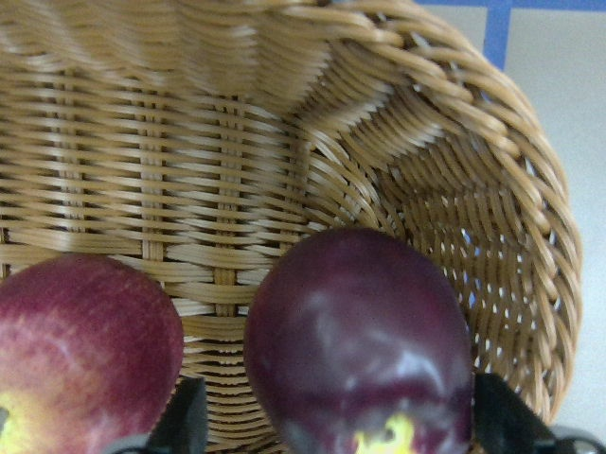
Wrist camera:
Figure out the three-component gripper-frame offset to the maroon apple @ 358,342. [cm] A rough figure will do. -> right by 0, up by 3 and back by 3
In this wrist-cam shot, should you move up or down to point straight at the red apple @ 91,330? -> up
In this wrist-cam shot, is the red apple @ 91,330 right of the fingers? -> No.
